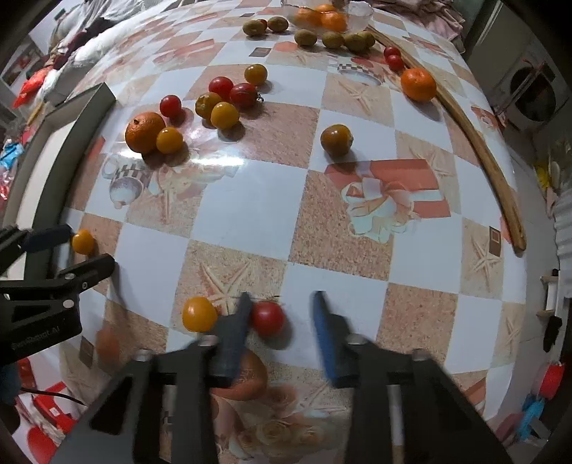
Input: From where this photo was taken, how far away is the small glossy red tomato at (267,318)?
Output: 110 millimetres
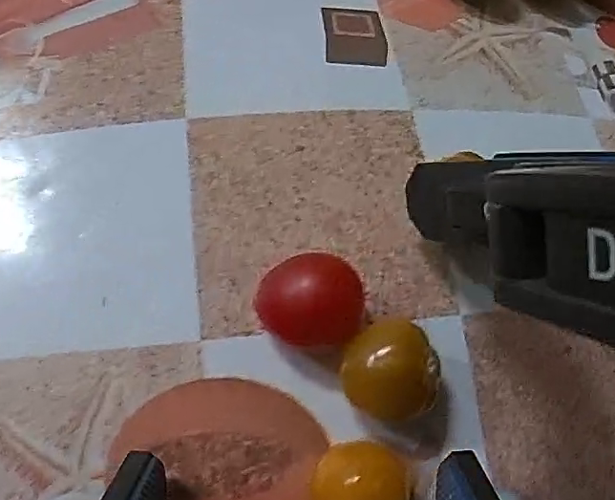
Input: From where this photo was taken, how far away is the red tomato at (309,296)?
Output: 126 millimetres
